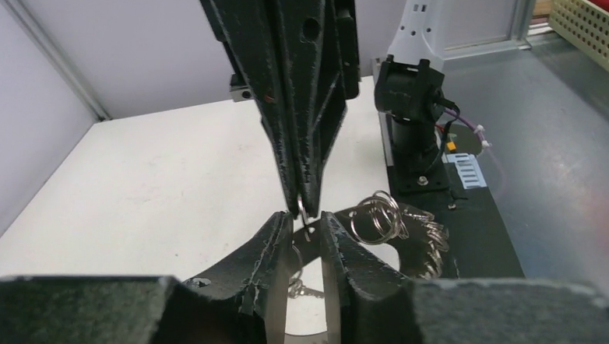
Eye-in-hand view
If I'm looking through this camera, how far away is point (160, 8)? -> 0.676 m.
If I'm looking through this camera, how far away is point (220, 237)? -> 0.475 m.
If I'm looking through this camera, how far away is point (362, 281)? -> 0.074 m.
If I'm looking through this camera, how far away is point (186, 161)? -> 0.617 m.
If I'm looking through this camera, how far away is point (209, 61)? -> 0.747 m.
If I'm looking through this camera, how far away is point (515, 114)? -> 0.527 m.
how far apart point (362, 281) and point (515, 114) -> 0.566 m.
